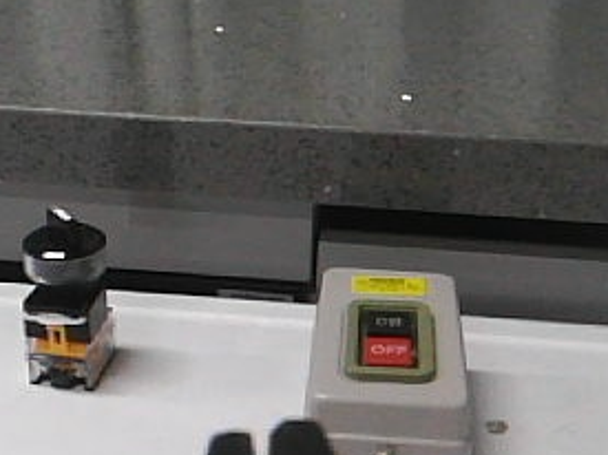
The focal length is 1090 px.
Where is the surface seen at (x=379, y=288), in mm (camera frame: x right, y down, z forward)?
(31, 25, 449)

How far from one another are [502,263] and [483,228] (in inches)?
0.77

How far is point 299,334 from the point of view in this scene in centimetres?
51.5

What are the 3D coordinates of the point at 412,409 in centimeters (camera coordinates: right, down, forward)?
(3.7, 6.3, 37.8)

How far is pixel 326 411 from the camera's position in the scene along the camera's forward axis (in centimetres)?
38.1

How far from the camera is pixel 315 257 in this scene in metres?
0.540

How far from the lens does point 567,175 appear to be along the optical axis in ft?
1.607

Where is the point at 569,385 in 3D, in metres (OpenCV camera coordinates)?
(0.115, 0.069, 0.481)

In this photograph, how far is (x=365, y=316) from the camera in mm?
425

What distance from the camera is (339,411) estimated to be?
1.247 ft

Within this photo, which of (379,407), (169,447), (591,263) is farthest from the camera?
(591,263)

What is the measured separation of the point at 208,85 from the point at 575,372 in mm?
225

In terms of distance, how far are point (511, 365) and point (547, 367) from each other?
1.5 cm

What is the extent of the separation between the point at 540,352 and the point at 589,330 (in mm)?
35

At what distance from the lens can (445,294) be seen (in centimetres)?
44.7

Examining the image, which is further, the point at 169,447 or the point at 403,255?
the point at 403,255

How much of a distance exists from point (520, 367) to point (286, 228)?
128 millimetres

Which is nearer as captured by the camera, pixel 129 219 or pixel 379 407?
pixel 379 407

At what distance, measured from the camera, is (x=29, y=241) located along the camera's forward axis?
1.485 ft

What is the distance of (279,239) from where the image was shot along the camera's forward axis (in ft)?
1.757

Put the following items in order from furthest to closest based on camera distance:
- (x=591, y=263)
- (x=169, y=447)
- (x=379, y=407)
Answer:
1. (x=591, y=263)
2. (x=169, y=447)
3. (x=379, y=407)

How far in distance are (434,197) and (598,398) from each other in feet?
0.368
